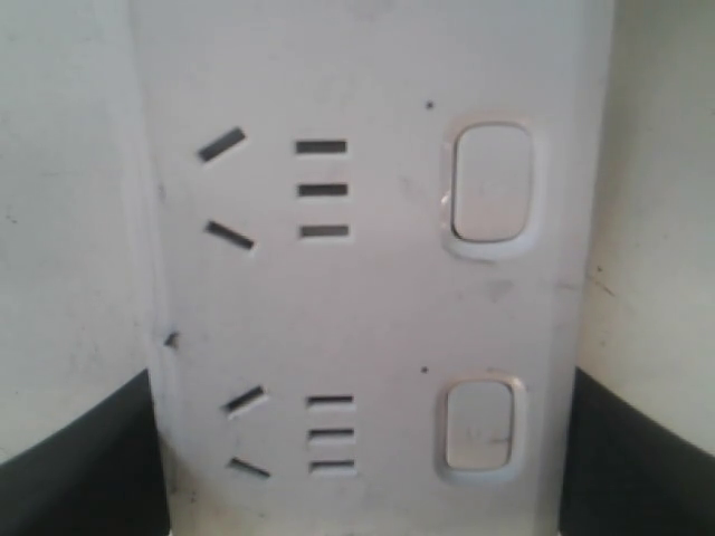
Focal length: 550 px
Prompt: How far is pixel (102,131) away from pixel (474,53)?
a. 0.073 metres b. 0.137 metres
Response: a

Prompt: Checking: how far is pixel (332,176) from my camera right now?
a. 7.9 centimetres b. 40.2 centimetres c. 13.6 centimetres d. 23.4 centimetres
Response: a

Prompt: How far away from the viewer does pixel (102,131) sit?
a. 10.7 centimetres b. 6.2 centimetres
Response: a

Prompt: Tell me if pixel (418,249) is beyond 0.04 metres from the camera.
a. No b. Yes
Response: b

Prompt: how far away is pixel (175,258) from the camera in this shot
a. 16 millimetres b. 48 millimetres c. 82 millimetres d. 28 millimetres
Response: c

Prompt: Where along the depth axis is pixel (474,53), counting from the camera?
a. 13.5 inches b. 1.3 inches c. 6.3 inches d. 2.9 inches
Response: d

